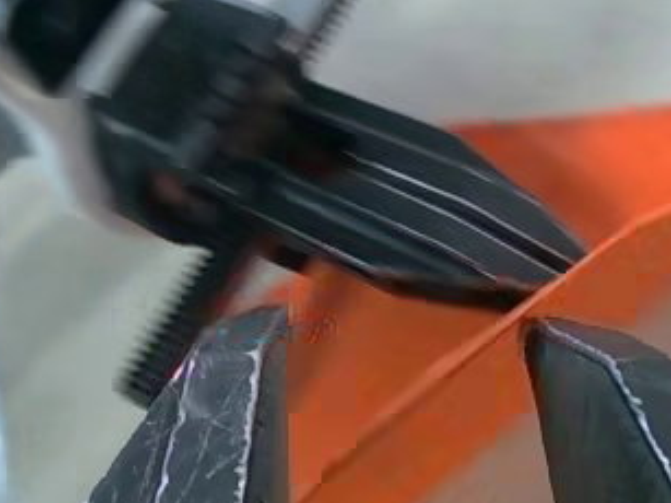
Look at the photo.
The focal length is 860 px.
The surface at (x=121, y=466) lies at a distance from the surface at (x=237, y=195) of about 0.091 m.
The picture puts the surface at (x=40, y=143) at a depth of 0.164 m.
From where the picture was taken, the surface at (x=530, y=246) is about 0.138 m away.
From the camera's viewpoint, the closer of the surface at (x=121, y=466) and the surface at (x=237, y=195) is the surface at (x=121, y=466).
